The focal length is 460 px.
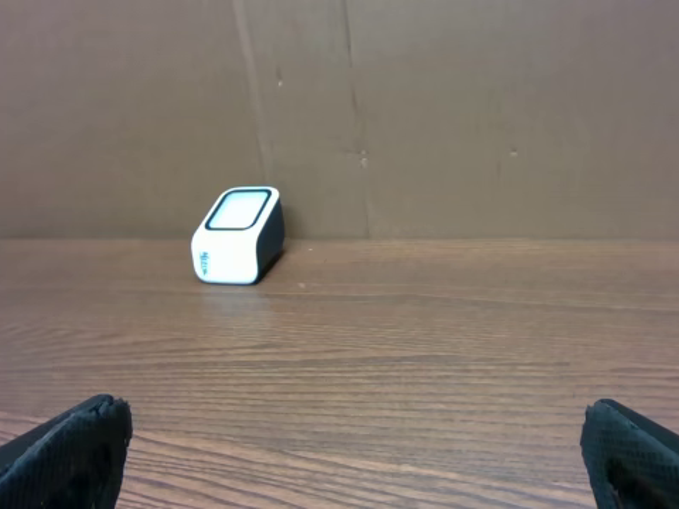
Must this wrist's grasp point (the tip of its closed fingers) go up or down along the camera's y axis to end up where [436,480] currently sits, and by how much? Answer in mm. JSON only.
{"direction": "down", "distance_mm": 110}

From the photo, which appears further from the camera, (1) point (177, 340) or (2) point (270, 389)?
(1) point (177, 340)

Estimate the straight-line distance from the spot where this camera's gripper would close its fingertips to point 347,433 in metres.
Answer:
0.260

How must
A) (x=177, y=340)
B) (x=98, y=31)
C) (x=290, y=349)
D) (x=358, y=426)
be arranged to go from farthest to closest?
(x=98, y=31)
(x=177, y=340)
(x=290, y=349)
(x=358, y=426)

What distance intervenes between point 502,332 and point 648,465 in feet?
1.196

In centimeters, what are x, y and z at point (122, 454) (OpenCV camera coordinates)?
(-4.4, 4.1, 9.6)

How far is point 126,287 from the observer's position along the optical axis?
0.612 metres

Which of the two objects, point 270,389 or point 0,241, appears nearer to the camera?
point 270,389

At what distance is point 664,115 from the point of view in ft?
1.601

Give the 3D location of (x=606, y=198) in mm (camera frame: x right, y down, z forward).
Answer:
(328, -69, 544)

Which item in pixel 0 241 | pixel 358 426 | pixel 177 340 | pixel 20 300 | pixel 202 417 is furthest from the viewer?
pixel 0 241

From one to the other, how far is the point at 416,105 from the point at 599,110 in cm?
21.1

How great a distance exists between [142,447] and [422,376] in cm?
22.3

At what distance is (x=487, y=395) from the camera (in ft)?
1.151

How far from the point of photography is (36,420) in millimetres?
397

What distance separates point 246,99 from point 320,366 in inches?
15.65

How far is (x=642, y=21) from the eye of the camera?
45.8cm

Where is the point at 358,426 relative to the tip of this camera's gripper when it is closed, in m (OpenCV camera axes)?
(0.009, 0.094, 0.247)

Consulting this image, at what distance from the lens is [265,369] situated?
1.368 ft

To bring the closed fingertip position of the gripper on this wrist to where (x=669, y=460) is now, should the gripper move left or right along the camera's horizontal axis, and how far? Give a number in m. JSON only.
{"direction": "right", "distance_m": 0.045}

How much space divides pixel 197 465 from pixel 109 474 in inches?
10.53

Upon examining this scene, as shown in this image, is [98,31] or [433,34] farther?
[98,31]

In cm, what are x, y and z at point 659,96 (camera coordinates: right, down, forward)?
(35.3, -17.4, 48.2)

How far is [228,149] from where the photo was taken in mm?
675

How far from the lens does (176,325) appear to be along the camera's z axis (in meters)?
0.509

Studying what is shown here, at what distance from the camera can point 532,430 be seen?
0.314 meters

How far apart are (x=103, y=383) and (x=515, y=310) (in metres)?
0.396
